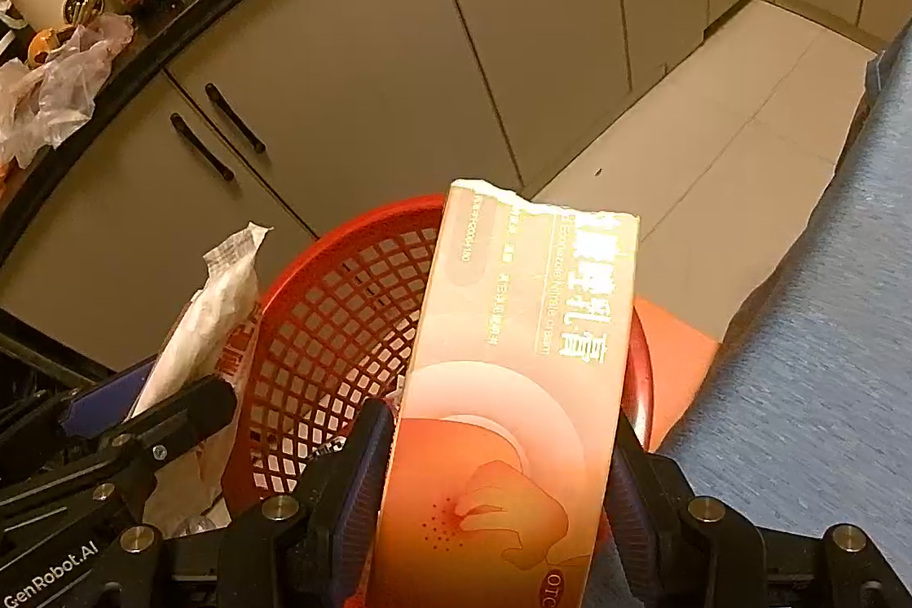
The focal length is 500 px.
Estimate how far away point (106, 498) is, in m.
0.086
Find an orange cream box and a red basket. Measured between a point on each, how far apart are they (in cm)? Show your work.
Orange cream box: at (490, 511), depth ≈ 9.3 cm
Red basket: at (336, 331), depth ≈ 28.7 cm
Offset across the image ≈ 9.2 cm
Depth offset = 28.7 - 9.3 = 19.4 cm
Straight-line distance = √(offset across the image² + depth offset²) = √(9.2² + 19.4²) = 21.5 cm
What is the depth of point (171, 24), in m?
0.423
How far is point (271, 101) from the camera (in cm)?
58.3
